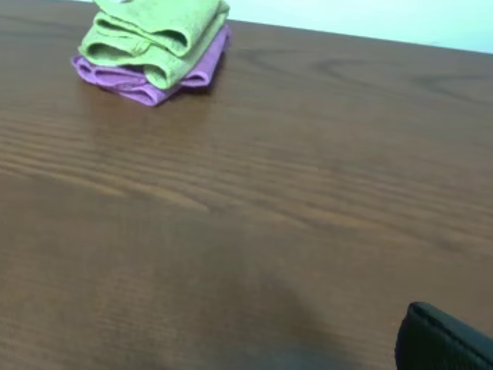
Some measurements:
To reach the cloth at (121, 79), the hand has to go left.
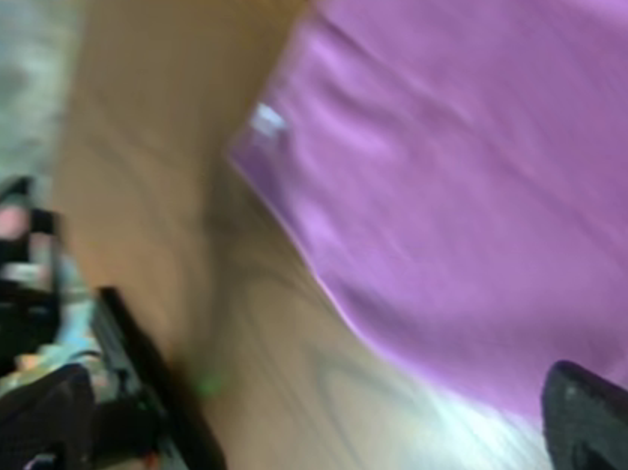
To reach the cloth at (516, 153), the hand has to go right.
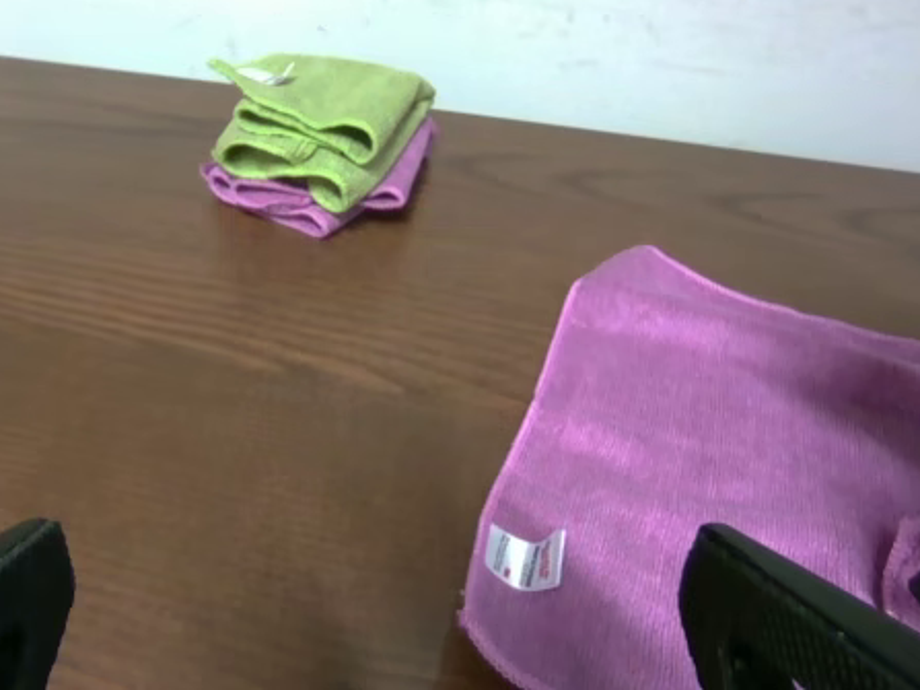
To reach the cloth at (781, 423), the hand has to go right.
